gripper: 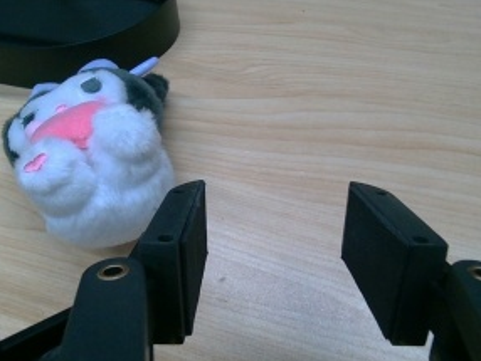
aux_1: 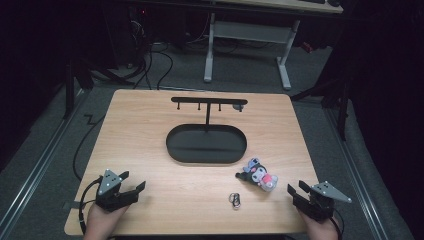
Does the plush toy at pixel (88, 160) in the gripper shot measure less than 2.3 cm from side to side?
Nope.

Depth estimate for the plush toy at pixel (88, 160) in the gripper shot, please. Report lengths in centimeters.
12.3

